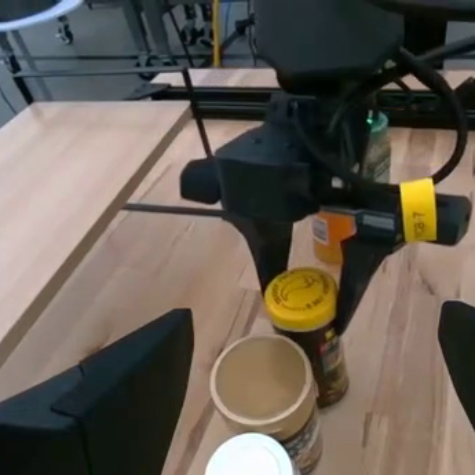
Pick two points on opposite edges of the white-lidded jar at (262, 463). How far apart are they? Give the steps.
Real span ≈ 4.3 cm
Endpoints: (208, 463), (293, 463)
Span in pixels = 293 − 208 = 85 px
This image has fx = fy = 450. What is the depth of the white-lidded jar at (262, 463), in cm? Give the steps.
Depth = focal length × real span / span in pixels = 450 × 4.3 / 85 = 22.8 cm
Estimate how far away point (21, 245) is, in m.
0.308
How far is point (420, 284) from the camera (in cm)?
42.3
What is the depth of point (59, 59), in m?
3.029
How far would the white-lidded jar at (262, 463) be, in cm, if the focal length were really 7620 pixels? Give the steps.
Depth = focal length × real span / span in pixels = 7620 × 4.3 / 85 = 385.5 cm
